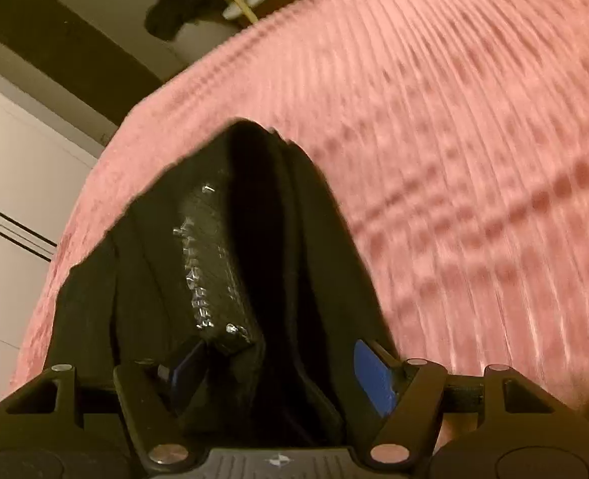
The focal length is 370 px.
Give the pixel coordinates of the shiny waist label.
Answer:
[214,258]

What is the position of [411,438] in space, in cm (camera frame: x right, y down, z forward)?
(2.2, 3.6, 6.0)

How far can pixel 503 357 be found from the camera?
12.6cm

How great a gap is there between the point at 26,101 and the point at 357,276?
1646 mm

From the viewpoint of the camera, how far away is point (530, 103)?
16.9cm

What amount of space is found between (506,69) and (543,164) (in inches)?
3.07

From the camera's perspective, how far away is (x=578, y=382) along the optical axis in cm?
10.0

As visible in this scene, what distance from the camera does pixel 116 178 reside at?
0.51 metres

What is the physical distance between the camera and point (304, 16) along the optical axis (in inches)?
15.43

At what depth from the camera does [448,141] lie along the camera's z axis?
19.6 cm

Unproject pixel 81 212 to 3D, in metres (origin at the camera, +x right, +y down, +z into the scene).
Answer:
(-0.355, -0.048, 0.556)

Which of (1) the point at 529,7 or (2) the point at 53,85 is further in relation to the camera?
(2) the point at 53,85

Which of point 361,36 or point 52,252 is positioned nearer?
point 361,36

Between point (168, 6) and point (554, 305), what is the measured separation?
6.623ft

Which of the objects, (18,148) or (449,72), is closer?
(449,72)

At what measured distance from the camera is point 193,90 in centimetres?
48.1

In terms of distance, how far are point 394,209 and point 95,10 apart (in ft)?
8.81

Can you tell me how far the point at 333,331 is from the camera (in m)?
0.15
